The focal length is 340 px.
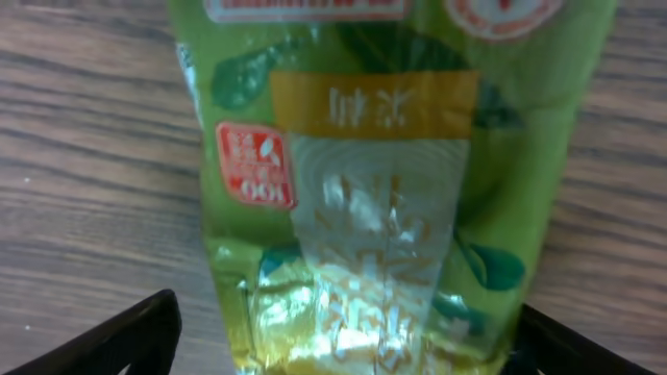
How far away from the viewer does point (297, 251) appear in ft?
0.229

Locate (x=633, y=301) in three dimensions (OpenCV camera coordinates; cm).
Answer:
(9.4, 3.6, 10.4)

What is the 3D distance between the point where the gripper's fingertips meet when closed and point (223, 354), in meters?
0.060

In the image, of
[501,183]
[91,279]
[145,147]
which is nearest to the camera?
[501,183]

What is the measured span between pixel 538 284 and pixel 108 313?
0.484 feet

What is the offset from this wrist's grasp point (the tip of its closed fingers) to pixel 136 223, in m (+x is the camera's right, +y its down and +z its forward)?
(-0.059, -0.023, 0.008)

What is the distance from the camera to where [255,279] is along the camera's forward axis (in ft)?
0.239

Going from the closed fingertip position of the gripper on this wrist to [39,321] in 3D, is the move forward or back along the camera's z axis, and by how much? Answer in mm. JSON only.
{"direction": "forward", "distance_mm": 33}

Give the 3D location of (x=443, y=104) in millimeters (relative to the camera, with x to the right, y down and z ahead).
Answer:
(20, -14, 59)

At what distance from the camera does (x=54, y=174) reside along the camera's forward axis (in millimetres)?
97

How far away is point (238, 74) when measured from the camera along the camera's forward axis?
6.0cm

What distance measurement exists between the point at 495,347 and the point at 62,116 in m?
0.120

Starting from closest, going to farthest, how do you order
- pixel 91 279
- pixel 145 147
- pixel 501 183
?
1. pixel 501 183
2. pixel 145 147
3. pixel 91 279

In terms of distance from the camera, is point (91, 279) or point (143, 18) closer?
point (143, 18)

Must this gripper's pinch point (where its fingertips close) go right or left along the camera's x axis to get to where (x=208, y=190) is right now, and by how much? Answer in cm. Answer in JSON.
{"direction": "left", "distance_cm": 2.5}

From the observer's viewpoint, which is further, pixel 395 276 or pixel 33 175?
pixel 33 175

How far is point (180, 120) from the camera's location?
0.283ft

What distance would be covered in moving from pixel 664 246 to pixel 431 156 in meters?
0.085

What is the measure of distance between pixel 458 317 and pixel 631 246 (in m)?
0.065

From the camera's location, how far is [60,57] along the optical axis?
8.1cm

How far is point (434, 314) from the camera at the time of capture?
70 millimetres

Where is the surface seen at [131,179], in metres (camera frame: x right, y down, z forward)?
(-0.056, -0.002, 0.095)

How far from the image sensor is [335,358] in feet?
0.244

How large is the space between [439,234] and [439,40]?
35 millimetres

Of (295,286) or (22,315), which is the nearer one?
(295,286)

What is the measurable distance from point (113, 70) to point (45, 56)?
0.65 inches

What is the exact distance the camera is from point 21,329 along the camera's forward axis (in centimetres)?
13.1
